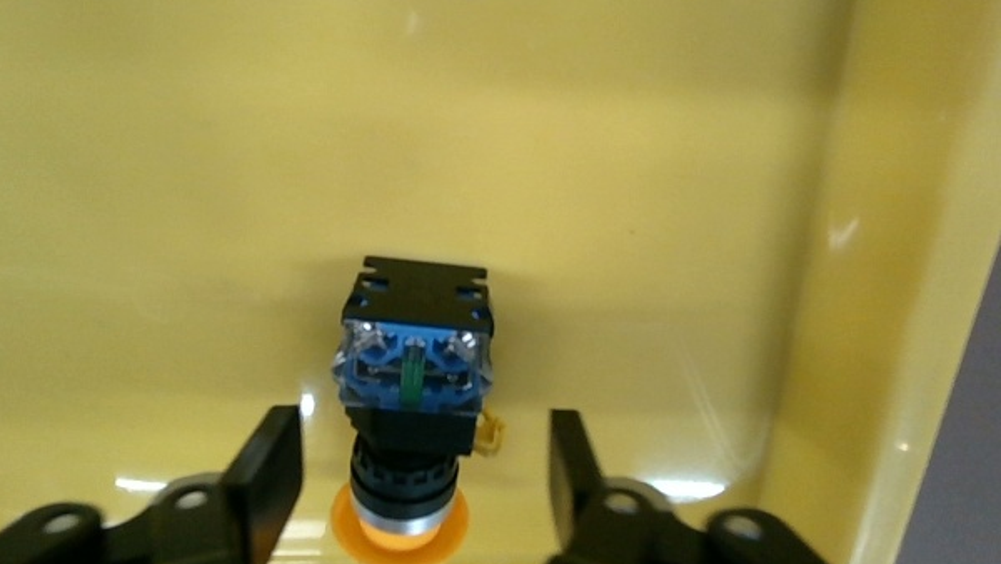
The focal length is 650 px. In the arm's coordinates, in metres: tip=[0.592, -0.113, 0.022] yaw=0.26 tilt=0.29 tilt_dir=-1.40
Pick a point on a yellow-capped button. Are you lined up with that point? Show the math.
Yellow-capped button: at (414, 371)
Going straight down, the gripper lands at: (428, 439)
Offset right in the image ≈ -0.001 m
Offset up in the image ≈ 0.027 m
Image right, in the arm's axes = (cos(yaw), sin(yaw)) = (cos(0.26), sin(0.26)) = (0.966, 0.257)
Image up, in the arm's axes = (-sin(yaw), cos(yaw)) = (-0.257, 0.966)
Move = offset right × image right + offset up × image up = -0.001 × (0.966, 0.257) + 0.027 × (-0.257, 0.966) = (-0.008, 0.026) m
Target = tip + move = (0.592, -0.113) + (-0.008, 0.026) = (0.584, -0.087) m
Length of the move = √((-0.008)² + 0.026²) = 0.027 m
Lined up (within 0.02 m)? 0.027 ≥ 0.02, so no
